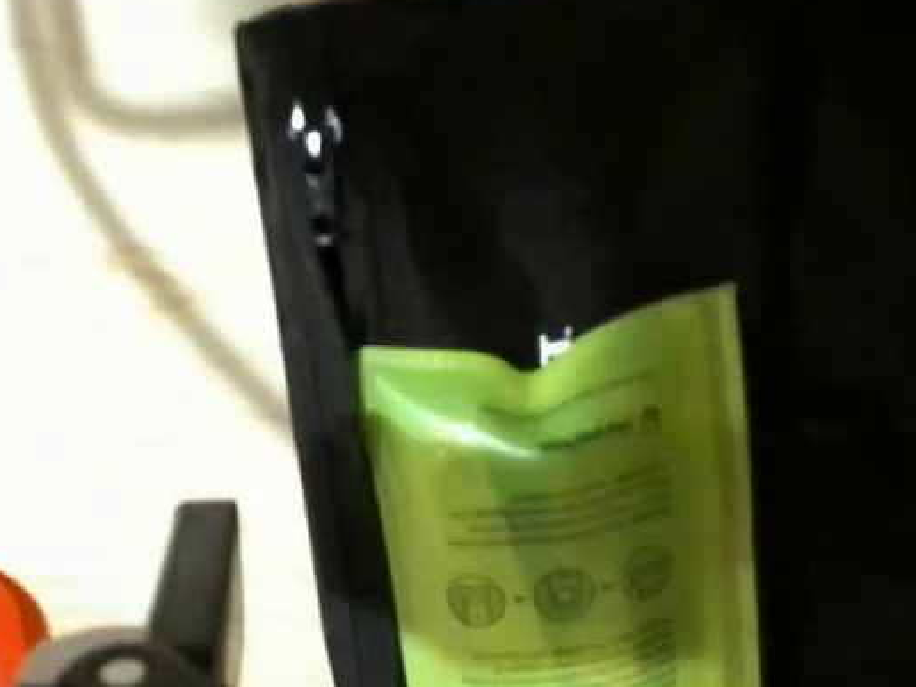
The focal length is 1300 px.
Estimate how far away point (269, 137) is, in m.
0.197
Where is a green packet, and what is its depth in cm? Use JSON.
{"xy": [566, 468], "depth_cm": 19.9}
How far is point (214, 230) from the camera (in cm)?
21.5
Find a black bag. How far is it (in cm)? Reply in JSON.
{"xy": [573, 145], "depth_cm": 18.5}
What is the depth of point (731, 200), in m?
0.189
